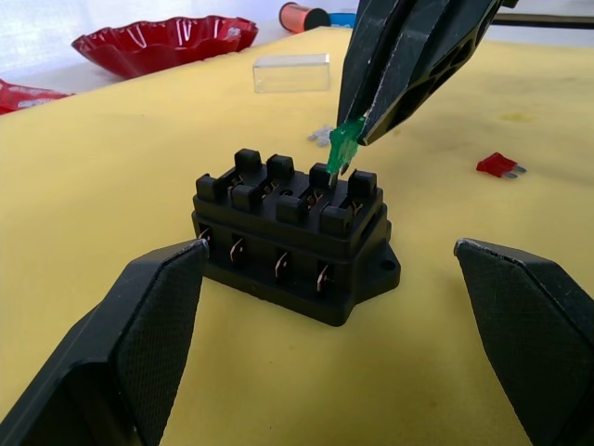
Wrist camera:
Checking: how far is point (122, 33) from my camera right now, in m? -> 0.52 metres.
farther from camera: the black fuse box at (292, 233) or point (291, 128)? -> Point (291, 128).
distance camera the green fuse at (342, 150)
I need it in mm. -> 116 millimetres.
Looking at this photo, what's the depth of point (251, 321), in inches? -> 5 inches.
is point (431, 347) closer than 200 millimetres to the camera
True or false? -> True.
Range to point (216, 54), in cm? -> 45 centimetres.
